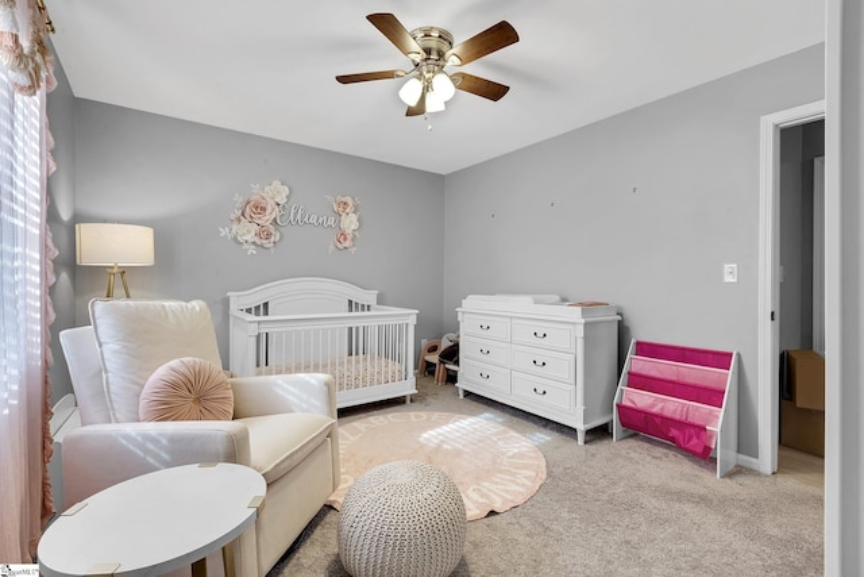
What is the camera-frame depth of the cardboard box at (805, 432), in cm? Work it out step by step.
Edges: (781, 400), (823, 457)
True size parallel to the image plane ~ 44.6 cm
Apparent size = sqrt((823 - 781)**2 + (457 - 400)**2) = 71 px
Focal length ~ 410 px
Distance = focal length * true size / apparent size = 410 * 44.6 / 71 = 257.5 cm
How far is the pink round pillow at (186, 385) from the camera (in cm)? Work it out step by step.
Edges: (139, 397), (234, 398)
True size parallel to the image plane ~ 37.4 cm
Apparent size = sqrt((234 - 139)**2 + (398 - 397)**2) = 95 px
Distance = focal length * true size / apparent size = 410 * 37.4 / 95 = 161.4 cm
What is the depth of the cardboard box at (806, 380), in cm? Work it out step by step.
Edges: (806, 349), (806, 409)
True size parallel to the image plane ~ 37.0 cm
Apparent size = 409 - 349 = 60 px
Distance = focal length * true size / apparent size = 410 * 37.0 / 60 = 252.8 cm
